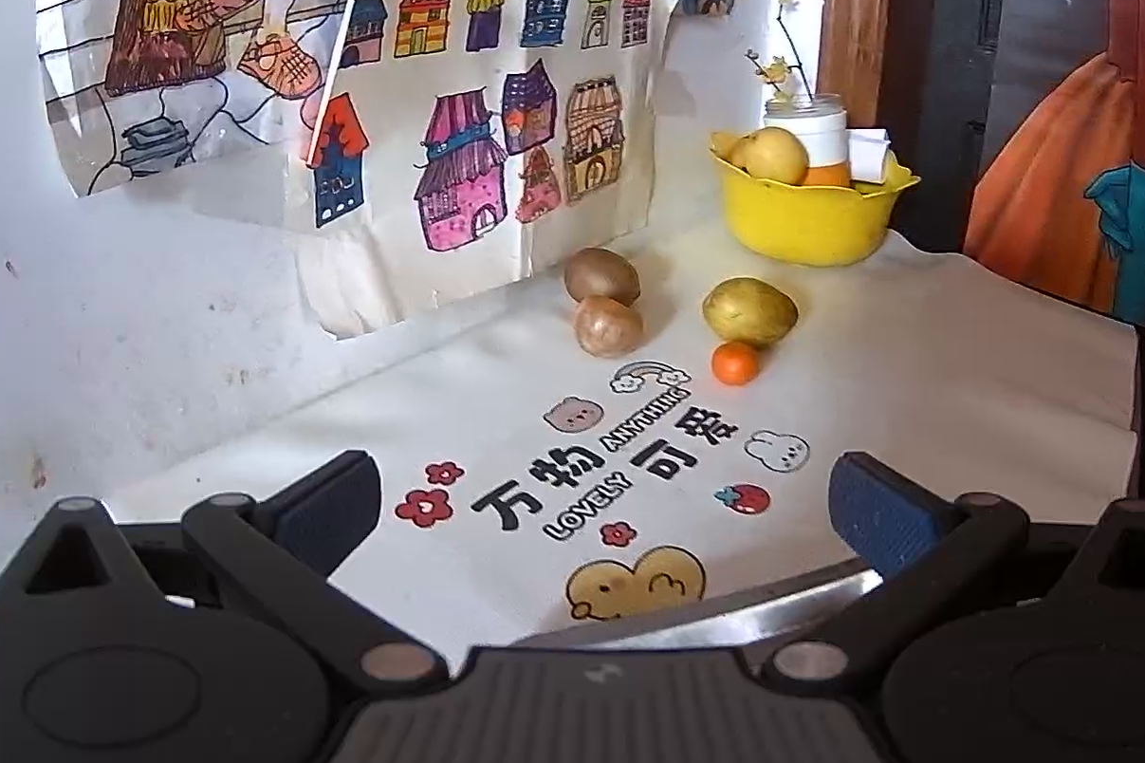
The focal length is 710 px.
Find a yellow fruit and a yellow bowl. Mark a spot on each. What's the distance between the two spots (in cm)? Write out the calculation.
Yellow fruit: at (747, 311), depth ≈ 51.9 cm
Yellow bowl: at (821, 226), depth ≈ 63.8 cm
Difference in the image plane ≈ 12.3 cm
Depth difference = 63.8 − 51.9 = 11.9 cm
Distance = √(difference in the image plane² + depth difference²) = √(12.3² + 11.9²) = 17.1 cm
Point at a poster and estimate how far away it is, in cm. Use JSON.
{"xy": [1143, 115], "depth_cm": 69.8}
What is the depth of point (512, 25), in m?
0.48
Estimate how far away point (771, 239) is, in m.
0.67
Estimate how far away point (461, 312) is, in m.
0.54
